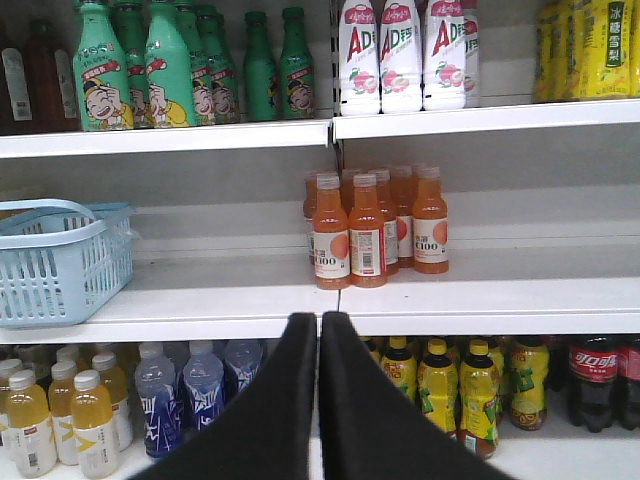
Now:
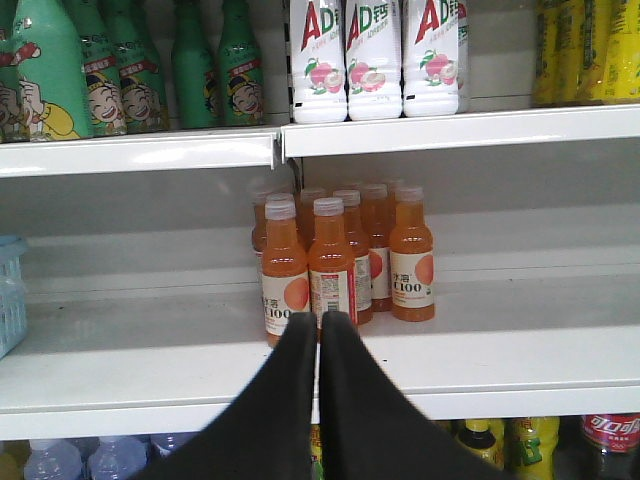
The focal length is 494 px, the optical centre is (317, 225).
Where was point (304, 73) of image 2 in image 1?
[349, 79]
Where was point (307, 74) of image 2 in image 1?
[351, 79]
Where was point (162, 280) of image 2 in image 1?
[229, 243]
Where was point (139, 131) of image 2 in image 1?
[222, 122]
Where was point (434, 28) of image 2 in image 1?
[446, 45]
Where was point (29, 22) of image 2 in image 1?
[157, 44]
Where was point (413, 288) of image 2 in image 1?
[431, 247]
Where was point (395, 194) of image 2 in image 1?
[417, 173]
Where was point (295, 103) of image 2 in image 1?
[341, 101]
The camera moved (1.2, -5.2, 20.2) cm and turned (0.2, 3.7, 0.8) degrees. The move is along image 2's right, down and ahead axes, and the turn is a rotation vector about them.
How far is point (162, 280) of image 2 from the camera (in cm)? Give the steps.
Same point in image 1: (229, 243)
Lens distortion: small
Without the rotation = (229, 243) rotated by (-0.2, -3.7, -0.8) degrees = (196, 246)
Parallax in x = 196 - 162 = 34 px
Pixels from centre = 196 - 317 = -121 px
Depth = (focal length * move right - pixels from centre * move ahead) / parallax = (494 * 1.2 - (-121) * 20.2) / 34 = (592.8 - (-2444.2)) / 34 = 3037 / 34 = 89.3 cm
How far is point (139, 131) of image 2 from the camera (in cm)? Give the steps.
Same point in image 1: (222, 122)
Lens distortion: small
Without the rotation = (222, 122) rotated by (-0.2, -3.7, -0.8) degrees = (187, 124)
Parallax in x = 187 - 139 = 48 px
Pixels from centre = 187 - 317 = -130 px
Depth = (focal length * move right - pixels from centre * move ahead) / parallax = (494 * 1.2 - (-130) * 20.2) / 48 = (592.8 - (-2626)) / 48 = 3218.8 / 48 = 67.1 cm
